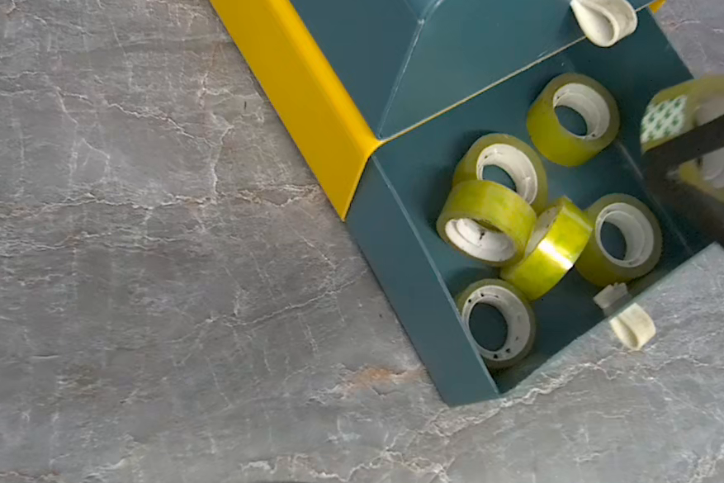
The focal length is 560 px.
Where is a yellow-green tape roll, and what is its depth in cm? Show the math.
Pixel: (574, 92)
Edge pixels: (542, 90), (601, 149)
Size in the image = √((601 - 542)² + (149 - 90)²) = 83 px
Physical size ≈ 4.6 cm
Depth = focal length × physical size / size in the image = 560 × 4.6 / 83 = 31.0 cm
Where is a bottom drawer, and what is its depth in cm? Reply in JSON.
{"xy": [421, 271], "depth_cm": 23.9}
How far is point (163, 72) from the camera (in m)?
0.30
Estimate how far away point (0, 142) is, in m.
0.28
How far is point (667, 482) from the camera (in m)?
0.29
